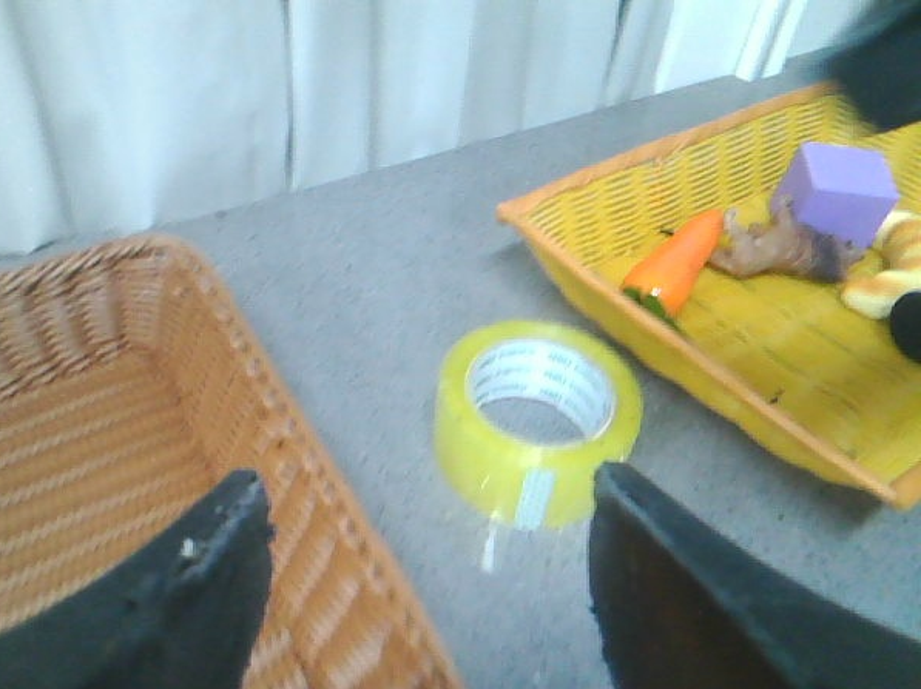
**Question:** Looking at this frame, should the TCP go left to align with the brown wicker basket at x=107, y=384? (yes/no)
**Answer:** yes

**Question:** Check whether the yellow tape roll at x=528, y=484 sits less than 14 cm away from the jaw tips. (yes/no)
**Answer:** no

**Question:** Along the approach direction, how far must the gripper still advance to reach the brown wicker basket at x=107, y=384? Answer in a sentence.
**Answer:** The remaining forward travel before the fingers are even with the brown wicker basket at x=107, y=384 is 29.9 cm.

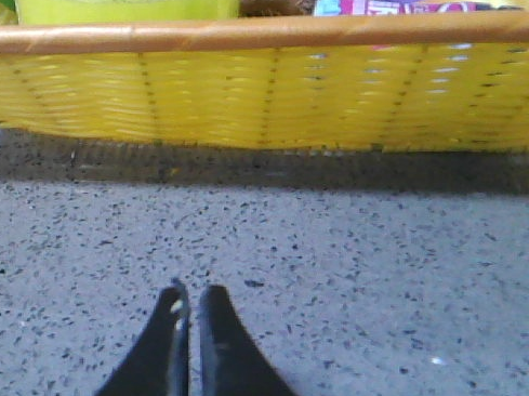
**Question:** Looking at this frame, should the TCP go left to align with the yellow basket at x=417, y=82? (yes/no)
**Answer:** no

**Question:** Along the approach direction, how far must the gripper still advance to reach the yellow basket at x=417, y=82? Answer in a sentence.
**Answer:** The remaining forward travel before the fingers are even with the yellow basket at x=417, y=82 is 7.8 cm.

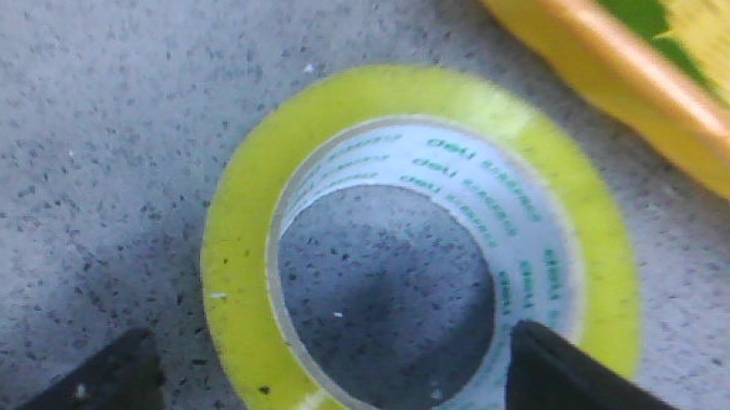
**Question:** Looking at this frame, should the TCP go left to align with the tape at x=438, y=133? (yes/no)
**Answer:** no

**Question:** Along the approach direction, how far must the gripper still advance to reach the yellow basket at x=609, y=65? Answer in a sentence.
**Answer:** The remaining forward travel before the fingers are even with the yellow basket at x=609, y=65 is 7.4 cm.

